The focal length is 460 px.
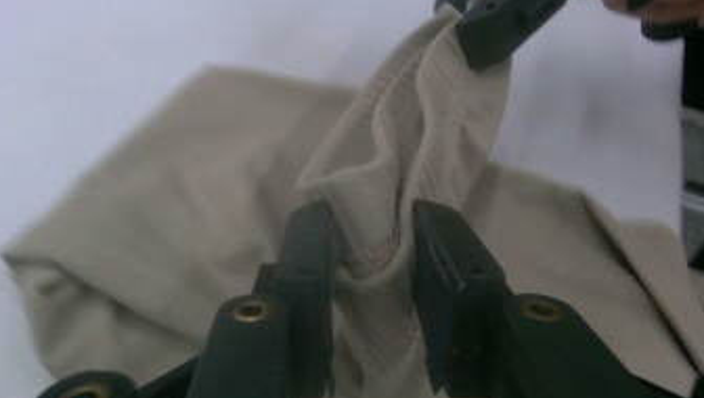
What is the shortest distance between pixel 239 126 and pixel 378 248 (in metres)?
0.17

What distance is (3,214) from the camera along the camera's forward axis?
0.20 meters

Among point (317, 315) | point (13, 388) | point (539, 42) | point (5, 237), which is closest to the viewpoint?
point (317, 315)

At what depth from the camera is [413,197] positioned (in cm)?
11.0

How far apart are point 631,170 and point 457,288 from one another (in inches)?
9.83

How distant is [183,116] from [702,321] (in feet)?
0.89

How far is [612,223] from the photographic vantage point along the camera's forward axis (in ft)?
0.77

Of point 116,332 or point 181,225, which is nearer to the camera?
point 116,332

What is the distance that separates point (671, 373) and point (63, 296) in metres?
0.25

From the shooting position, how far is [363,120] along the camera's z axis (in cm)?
13.2

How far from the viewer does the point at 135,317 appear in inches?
6.90

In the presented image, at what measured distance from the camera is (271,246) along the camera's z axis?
7.99 inches

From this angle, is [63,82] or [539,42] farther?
[539,42]

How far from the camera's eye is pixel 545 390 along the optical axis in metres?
0.05

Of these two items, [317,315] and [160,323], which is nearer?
[317,315]

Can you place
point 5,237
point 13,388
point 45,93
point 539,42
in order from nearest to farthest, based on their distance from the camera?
point 13,388 → point 5,237 → point 45,93 → point 539,42

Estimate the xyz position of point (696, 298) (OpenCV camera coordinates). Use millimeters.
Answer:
(158, 46, 215)

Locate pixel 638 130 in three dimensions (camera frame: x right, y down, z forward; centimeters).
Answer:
(18.1, -4.3, 29.9)

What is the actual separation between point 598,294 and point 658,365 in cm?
3.5

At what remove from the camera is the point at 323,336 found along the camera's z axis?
72mm

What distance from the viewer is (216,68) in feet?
0.94

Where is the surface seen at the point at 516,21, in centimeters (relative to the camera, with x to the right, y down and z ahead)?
(5.5, -6.0, 15.8)

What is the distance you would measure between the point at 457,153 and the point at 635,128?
0.22 m
